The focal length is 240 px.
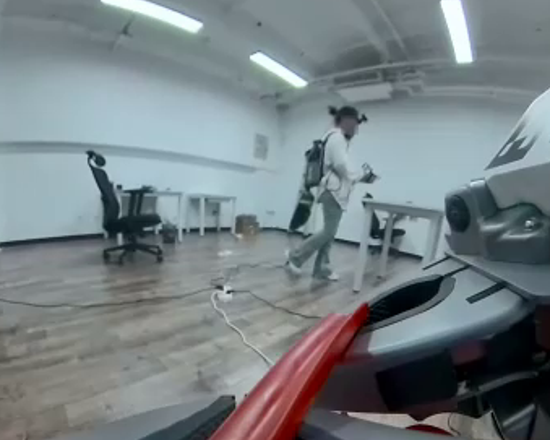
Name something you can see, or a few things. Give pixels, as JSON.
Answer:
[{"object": "red handle", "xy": [265, 419]}]

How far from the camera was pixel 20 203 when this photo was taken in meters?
2.491

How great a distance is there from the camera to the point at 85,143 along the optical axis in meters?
3.150

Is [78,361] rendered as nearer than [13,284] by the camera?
Yes

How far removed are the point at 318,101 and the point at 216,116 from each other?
91.11 inches

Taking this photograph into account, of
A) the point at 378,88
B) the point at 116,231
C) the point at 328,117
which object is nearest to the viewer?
the point at 116,231

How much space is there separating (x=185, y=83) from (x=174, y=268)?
3.781 meters

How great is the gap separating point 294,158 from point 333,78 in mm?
1998

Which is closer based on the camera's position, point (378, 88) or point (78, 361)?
point (78, 361)

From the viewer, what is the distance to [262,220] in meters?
6.352

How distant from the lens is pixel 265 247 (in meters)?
3.816

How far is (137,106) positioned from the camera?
3.686m

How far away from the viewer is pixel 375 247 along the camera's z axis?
4816 millimetres

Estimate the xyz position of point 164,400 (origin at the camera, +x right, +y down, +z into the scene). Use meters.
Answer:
(-0.347, 0.577, 0.604)

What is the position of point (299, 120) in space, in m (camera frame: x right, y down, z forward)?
(0.604, -2.358, 5.925)

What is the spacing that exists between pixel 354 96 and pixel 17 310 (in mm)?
5712

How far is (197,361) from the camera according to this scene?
0.853m

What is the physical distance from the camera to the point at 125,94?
11.524 ft
